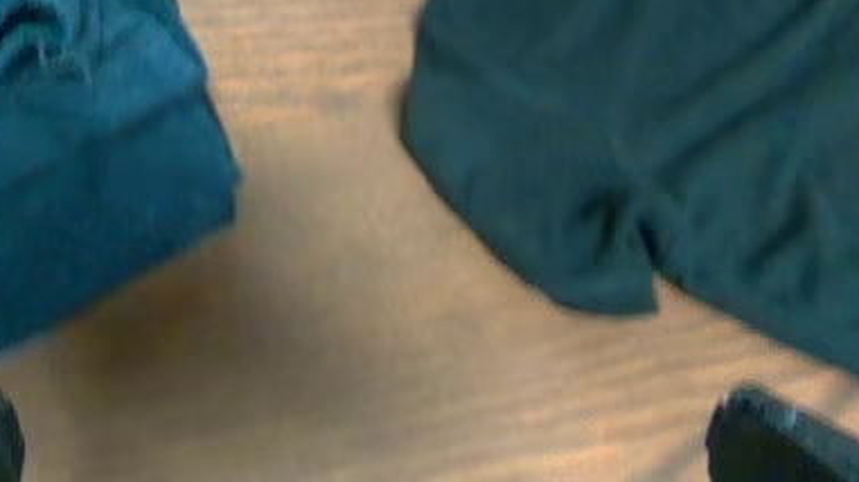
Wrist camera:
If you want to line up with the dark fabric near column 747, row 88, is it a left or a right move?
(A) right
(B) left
A

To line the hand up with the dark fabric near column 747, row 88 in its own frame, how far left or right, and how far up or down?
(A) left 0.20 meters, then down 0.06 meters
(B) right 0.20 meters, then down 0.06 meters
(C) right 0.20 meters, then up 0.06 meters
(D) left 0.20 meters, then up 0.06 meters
B

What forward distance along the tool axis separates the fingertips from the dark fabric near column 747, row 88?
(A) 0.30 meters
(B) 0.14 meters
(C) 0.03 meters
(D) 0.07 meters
A

